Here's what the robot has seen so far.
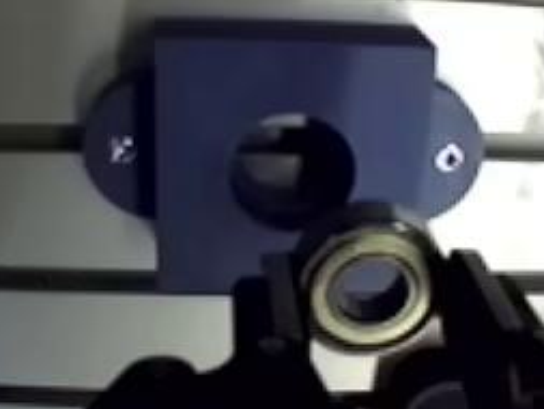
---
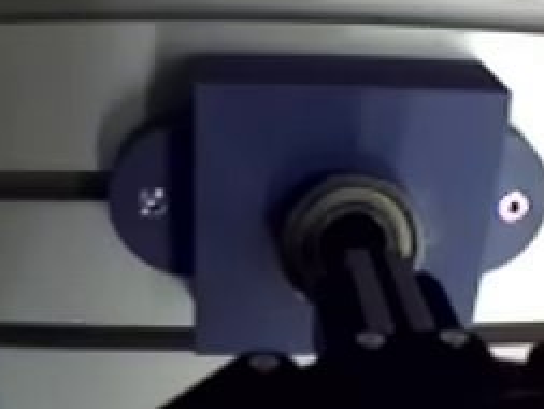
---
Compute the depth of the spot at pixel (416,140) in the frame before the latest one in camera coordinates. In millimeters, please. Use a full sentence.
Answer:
Looking through the camera, the spot at pixel (416,140) in the frame before the latest one is about 223 mm away.
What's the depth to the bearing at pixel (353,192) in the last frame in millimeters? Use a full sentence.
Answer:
The distance between the lens and the bearing at pixel (353,192) in the last frame is 191 mm.
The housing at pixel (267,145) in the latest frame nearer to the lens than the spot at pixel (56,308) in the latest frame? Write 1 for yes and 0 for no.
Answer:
1
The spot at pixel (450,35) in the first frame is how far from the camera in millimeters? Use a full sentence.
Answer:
The depth of the spot at pixel (450,35) in the first frame is 236 mm.
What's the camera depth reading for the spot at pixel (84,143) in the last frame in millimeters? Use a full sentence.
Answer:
Measured from the camera, the spot at pixel (84,143) in the last frame is 213 mm away.
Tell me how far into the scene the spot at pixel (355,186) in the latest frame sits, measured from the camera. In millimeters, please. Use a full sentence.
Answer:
Along the camera's viewing axis, the spot at pixel (355,186) in the latest frame is 191 mm out.
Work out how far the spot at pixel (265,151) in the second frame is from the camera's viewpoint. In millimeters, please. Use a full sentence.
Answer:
From where the picture was taken, the spot at pixel (265,151) in the second frame is about 190 mm away.
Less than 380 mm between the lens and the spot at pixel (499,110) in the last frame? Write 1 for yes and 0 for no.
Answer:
1
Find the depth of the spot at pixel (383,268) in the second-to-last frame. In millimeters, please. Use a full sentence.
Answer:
Seen from the camera, the spot at pixel (383,268) in the second-to-last frame lies at a depth of 182 mm.
